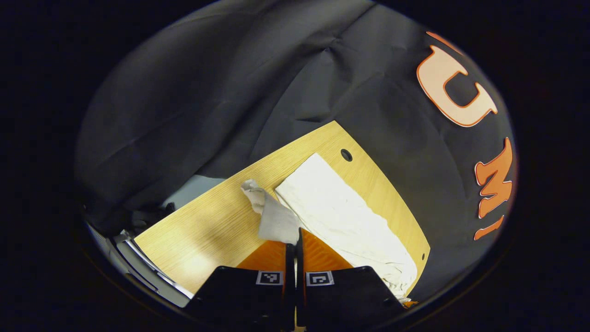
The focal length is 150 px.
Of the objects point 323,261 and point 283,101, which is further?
point 283,101

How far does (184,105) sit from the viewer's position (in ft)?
1.020

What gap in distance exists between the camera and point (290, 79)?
400 mm

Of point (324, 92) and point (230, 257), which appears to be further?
point (324, 92)

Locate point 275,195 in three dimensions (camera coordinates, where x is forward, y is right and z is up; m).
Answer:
(0.299, -0.039, -0.064)

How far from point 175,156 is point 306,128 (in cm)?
54.8

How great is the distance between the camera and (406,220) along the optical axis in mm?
479

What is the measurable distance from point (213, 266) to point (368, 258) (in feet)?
1.274

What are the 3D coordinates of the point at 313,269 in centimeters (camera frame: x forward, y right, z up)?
(7.3, 1.2, -7.4)

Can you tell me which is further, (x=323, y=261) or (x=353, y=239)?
(x=353, y=239)

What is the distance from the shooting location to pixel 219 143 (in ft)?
1.904

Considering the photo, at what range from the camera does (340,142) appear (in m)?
0.517

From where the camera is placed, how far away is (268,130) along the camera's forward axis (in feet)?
1.776

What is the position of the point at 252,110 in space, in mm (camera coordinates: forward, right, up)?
(502, -159, 246)

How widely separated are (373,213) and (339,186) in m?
0.162

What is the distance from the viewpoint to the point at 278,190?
1.009ft

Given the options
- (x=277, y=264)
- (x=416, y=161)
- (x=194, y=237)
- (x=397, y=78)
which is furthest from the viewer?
(x=416, y=161)

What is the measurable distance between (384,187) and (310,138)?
1.229 ft

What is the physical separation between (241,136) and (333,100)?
0.417 m

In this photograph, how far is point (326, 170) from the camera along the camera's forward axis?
0.401 metres

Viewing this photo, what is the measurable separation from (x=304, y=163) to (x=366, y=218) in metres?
0.260

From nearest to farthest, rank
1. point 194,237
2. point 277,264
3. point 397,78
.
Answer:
point 277,264
point 194,237
point 397,78

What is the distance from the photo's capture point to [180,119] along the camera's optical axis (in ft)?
1.113
